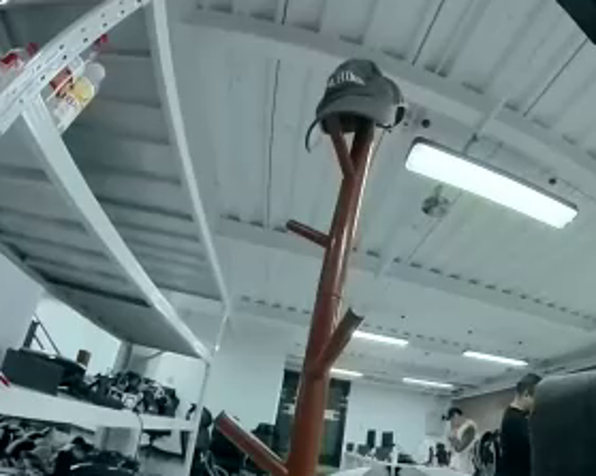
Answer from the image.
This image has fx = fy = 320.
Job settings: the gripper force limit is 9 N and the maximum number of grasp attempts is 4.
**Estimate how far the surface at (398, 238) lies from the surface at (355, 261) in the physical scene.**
2.1 ft

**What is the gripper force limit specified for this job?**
The specified gripper force limit is 9 N.

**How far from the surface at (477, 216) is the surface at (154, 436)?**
18.0 ft

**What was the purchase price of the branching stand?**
The purchase price cannot be determined from the photo.

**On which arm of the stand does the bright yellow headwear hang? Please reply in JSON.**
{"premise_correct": false, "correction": "The headwear is dark grey, not bright yellow.", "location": "at the top of the stand"}

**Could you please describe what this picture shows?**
The picture shows an indoor workspace seen from a low angle, with a reddish-brown branching stand holding an item of headwear, shelving on the left, lit ceiling lamps, and people in the background.

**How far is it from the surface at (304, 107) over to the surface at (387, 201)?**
3.3 ft

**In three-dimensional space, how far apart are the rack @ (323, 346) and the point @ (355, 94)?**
1.2 ft

